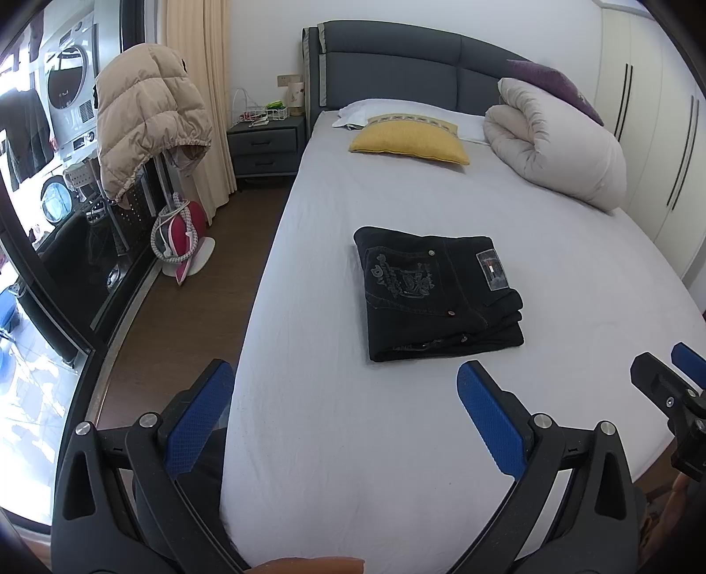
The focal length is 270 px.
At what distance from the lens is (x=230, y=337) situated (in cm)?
115.8

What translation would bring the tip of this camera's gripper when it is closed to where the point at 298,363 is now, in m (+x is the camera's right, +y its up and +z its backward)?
(-0.083, -0.092, -0.328)

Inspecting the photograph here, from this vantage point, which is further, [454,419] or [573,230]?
[573,230]

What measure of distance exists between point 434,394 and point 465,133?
1.518 m

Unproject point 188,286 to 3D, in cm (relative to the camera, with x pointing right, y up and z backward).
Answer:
(-89.3, 2.0, -136.8)

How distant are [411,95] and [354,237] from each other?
5.326ft

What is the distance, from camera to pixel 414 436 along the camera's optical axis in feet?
1.211

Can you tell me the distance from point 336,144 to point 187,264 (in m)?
1.025

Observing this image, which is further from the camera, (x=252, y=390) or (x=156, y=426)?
(x=252, y=390)

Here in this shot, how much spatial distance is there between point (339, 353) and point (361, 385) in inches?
2.82

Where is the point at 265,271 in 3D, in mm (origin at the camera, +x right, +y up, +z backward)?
(-184, 43, -609)

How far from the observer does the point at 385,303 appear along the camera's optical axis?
48.3cm

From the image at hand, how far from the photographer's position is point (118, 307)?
117.6 cm

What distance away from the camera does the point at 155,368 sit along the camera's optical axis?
3.400 ft

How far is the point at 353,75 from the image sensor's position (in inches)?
56.86

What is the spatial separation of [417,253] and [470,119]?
145.5 centimetres

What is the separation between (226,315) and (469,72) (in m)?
2.272

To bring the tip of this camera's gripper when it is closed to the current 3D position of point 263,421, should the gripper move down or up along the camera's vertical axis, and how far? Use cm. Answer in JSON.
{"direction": "down", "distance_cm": 17.5}

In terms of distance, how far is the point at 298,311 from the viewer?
532mm

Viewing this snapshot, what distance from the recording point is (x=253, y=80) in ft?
4.936

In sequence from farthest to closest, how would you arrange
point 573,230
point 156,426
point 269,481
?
point 573,230
point 269,481
point 156,426

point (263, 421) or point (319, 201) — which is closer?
point (263, 421)

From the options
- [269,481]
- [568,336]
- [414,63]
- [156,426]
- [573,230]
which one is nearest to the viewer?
[156,426]

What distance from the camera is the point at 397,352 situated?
45.5 centimetres

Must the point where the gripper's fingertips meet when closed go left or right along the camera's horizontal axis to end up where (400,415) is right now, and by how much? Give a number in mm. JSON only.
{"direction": "right", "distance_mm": 87}

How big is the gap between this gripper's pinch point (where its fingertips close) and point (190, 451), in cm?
8.3

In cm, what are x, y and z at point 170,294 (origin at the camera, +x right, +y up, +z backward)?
(-100.3, -2.6, -132.9)
